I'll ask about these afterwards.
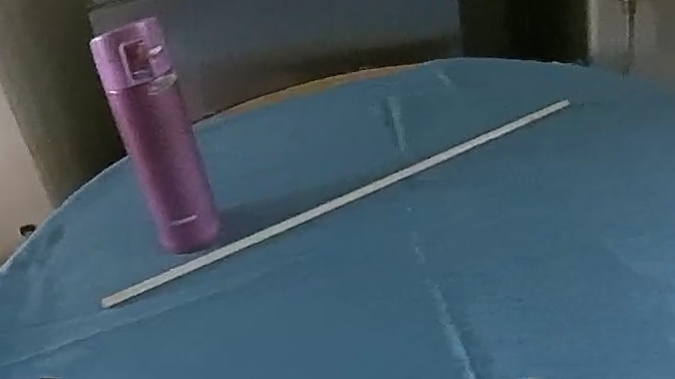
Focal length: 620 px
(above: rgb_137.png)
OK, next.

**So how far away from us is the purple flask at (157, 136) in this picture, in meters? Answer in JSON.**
{"answer_m": 0.513}

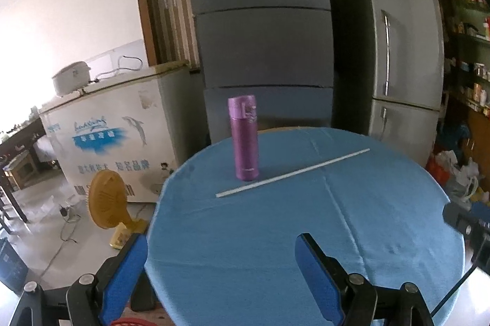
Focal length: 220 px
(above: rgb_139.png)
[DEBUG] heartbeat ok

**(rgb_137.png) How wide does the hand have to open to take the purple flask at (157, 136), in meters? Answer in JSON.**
{"answer_m": 0.062}

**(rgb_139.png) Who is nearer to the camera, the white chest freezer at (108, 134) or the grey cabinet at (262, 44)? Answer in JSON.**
{"answer": "grey cabinet"}

